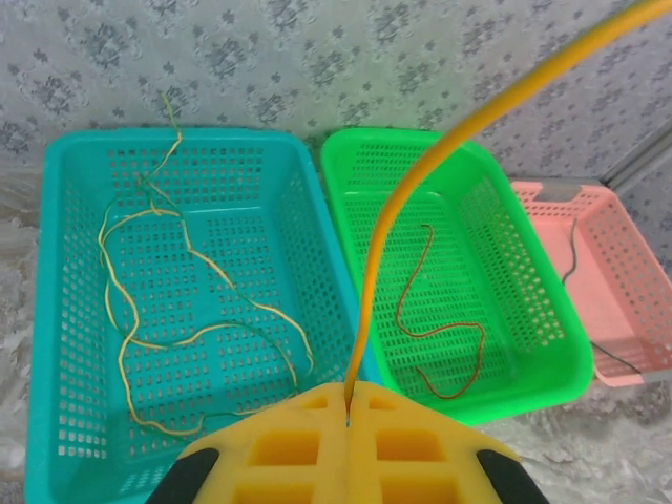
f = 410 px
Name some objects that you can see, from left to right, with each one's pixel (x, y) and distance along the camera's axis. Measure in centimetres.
1. teal plastic basket: [253, 203]; 53.7 cm
2. green plastic basket: [486, 263]; 57.8 cm
3. pink plastic basket: [622, 294]; 63.6 cm

